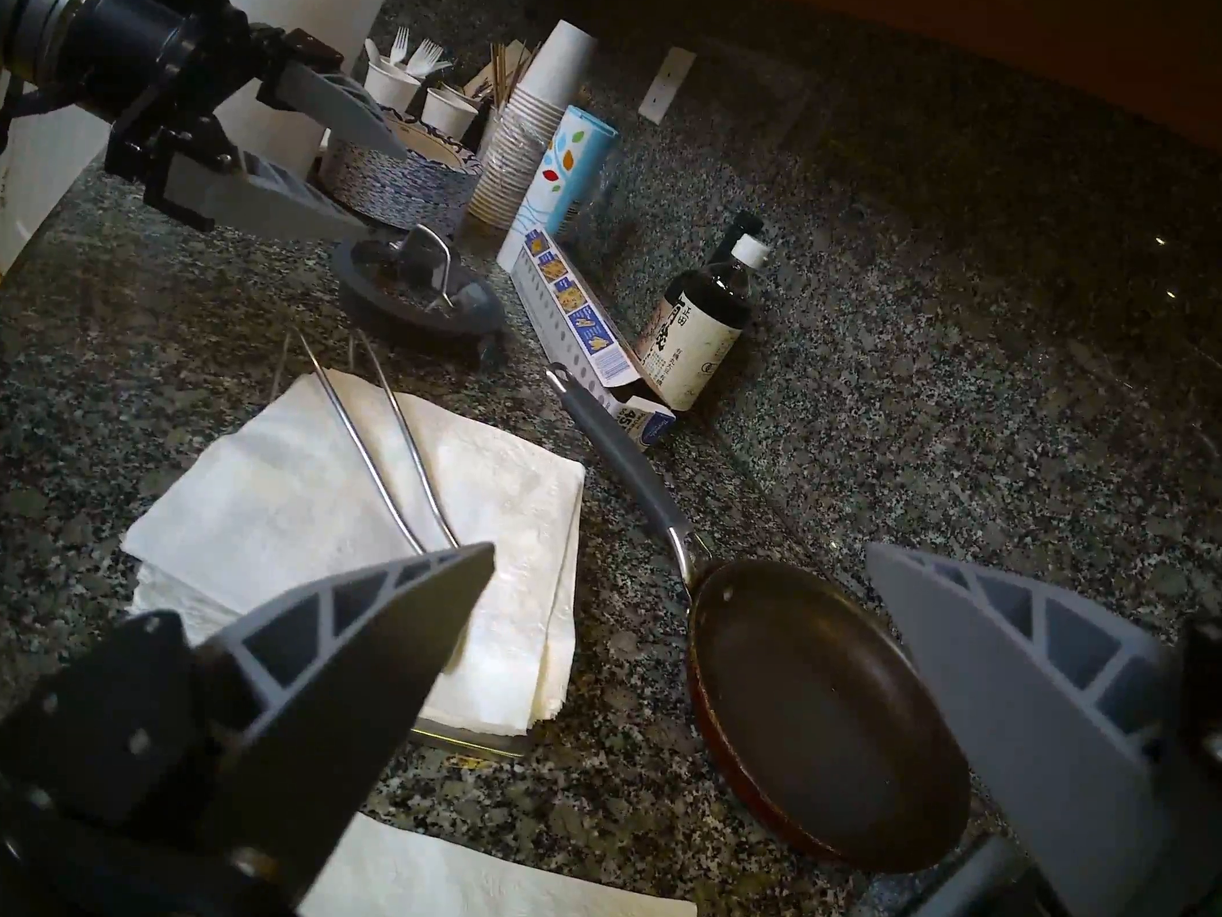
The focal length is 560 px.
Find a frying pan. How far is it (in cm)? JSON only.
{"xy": [822, 728], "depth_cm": 32.8}
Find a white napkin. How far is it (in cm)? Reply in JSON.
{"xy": [275, 510], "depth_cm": 21.3}
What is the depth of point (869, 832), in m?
0.269
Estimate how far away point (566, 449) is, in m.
0.453
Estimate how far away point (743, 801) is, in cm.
25.6
